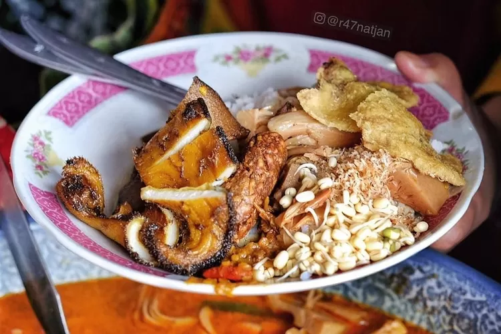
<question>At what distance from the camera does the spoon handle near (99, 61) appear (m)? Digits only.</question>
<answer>0.38</answer>
